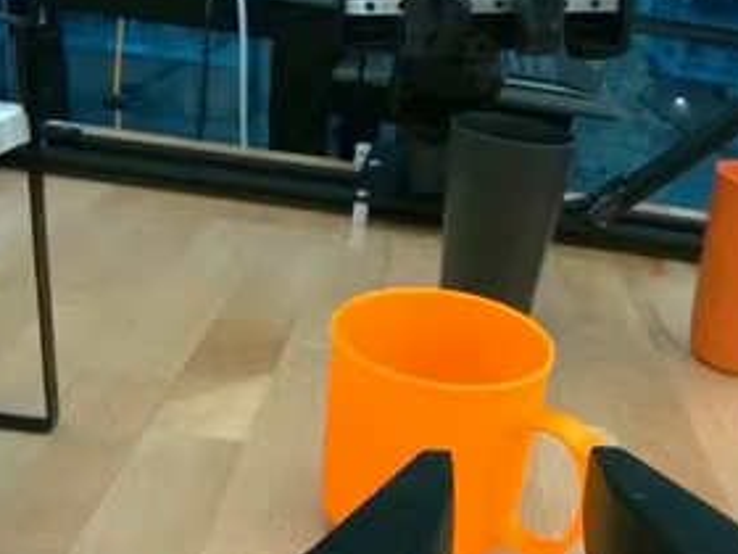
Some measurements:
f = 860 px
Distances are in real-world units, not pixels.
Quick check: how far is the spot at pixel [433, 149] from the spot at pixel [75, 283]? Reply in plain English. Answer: That's roughly 30.8 cm.
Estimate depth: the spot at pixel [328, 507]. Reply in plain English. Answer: I'd estimate 36.2 cm.
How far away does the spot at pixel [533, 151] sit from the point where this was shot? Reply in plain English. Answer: 49.4 cm.
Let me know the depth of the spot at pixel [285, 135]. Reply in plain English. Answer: It's roughly 117.2 cm from the lens.
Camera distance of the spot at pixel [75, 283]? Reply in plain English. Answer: That's 57.1 cm.
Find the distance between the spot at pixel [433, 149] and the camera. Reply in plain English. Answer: The camera is 72.2 cm from the spot at pixel [433, 149].
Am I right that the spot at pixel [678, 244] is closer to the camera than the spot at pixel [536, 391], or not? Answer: No
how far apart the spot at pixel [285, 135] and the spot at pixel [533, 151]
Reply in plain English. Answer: About 71.7 cm apart.
